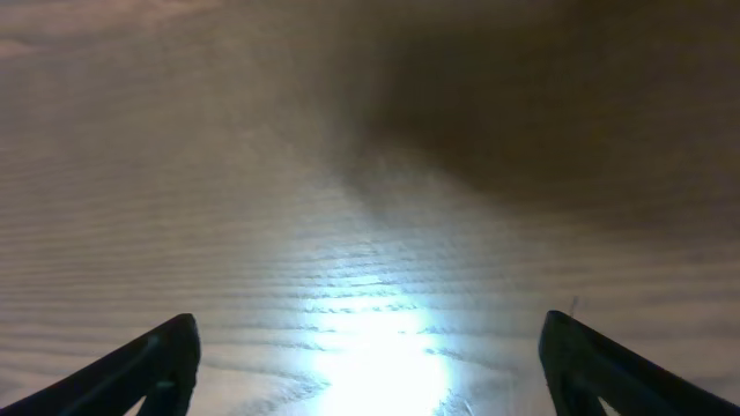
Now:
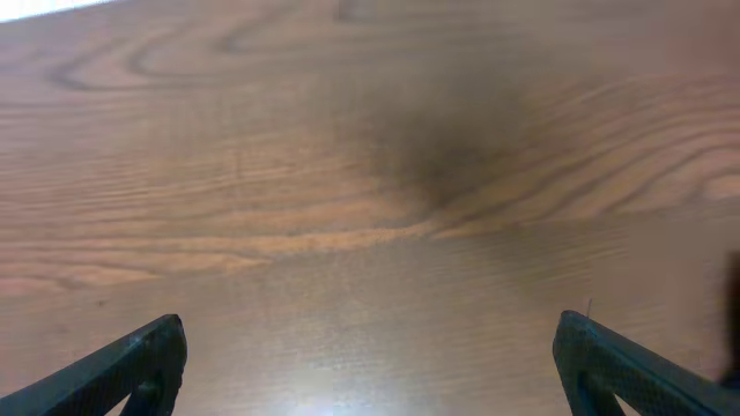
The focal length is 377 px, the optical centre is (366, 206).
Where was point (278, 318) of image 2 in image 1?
[244, 110]
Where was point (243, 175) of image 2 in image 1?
out of view
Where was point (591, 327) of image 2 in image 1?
on the gripper
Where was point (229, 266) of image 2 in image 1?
[148, 19]
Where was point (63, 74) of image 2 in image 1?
out of view
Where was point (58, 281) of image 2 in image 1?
out of view
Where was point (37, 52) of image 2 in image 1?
out of view
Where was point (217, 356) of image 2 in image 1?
[155, 178]
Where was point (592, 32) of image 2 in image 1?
out of view
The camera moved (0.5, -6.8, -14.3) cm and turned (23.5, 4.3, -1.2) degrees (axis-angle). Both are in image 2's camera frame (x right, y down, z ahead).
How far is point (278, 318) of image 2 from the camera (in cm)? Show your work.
Same point in image 1: (244, 110)
Lens distortion: small
Without the rotation = (244, 110) rotated by (-23.5, -4.3, 1.2) degrees = (215, 264)
Disparity in x = 215 - 278 = -63 px
Pixels from centre = 215 - 366 = -151 px
Depth = (focal length · move right - pixels from centre · move ahead) / disparity = (377 · 0.5 - (-151) · (-14.3)) / (-63) = (188.5 - 2159.3) / (-63) = -1970.8 / (-63) = 31.3 cm
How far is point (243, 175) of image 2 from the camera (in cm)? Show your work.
Same point in image 1: out of view, so can't triangulate
Estimated depth ≈ 35.7 cm
